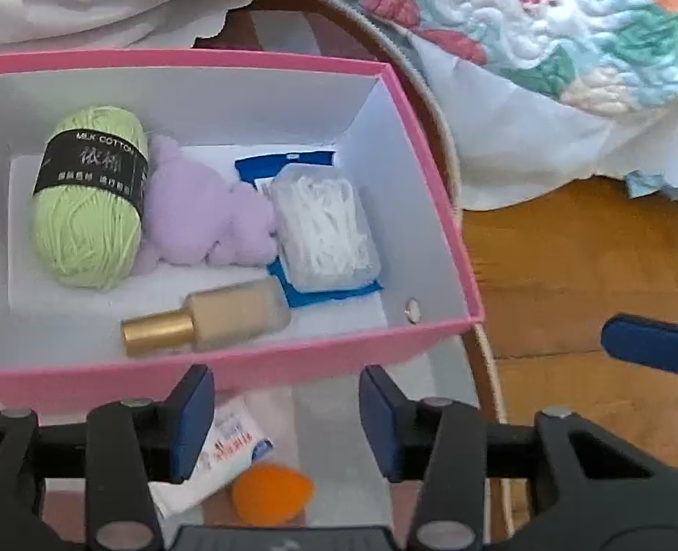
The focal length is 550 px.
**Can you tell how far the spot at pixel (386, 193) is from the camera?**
405 millimetres.

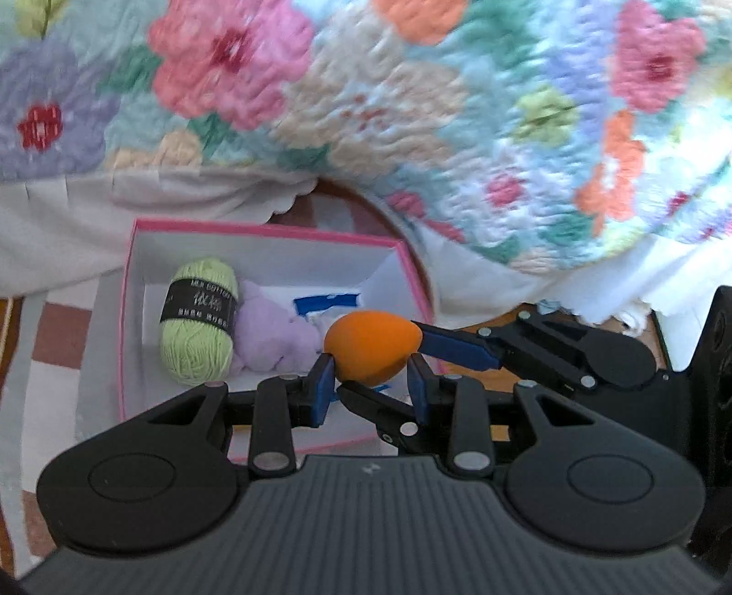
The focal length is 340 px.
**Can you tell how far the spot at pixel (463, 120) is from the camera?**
252 millimetres.

